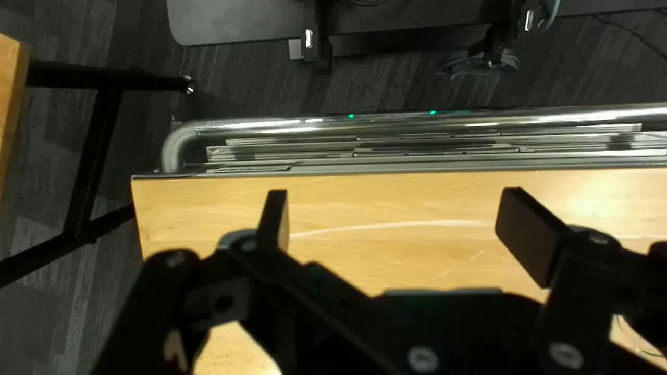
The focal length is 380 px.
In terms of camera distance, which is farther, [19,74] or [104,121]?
[104,121]

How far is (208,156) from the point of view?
0.463 m

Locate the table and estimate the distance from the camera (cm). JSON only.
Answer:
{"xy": [391, 200], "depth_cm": 41.7}

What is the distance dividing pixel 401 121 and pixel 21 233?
5.551 ft

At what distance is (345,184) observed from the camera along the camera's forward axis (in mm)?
418

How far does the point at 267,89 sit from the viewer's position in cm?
122.6

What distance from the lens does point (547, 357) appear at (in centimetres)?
6.8

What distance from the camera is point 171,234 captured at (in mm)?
448

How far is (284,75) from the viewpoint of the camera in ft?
3.966

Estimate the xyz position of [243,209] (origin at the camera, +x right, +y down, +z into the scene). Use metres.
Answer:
(-0.104, 0.023, 0.434)

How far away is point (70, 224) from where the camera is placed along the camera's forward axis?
39.72 inches

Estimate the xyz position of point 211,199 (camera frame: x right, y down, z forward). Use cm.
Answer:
(-14.0, 1.2, 43.5)

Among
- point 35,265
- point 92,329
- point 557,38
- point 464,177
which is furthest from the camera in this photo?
point 92,329

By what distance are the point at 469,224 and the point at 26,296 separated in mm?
1888

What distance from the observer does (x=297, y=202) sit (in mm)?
428

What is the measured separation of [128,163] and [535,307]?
1.473m

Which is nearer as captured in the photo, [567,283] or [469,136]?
[567,283]
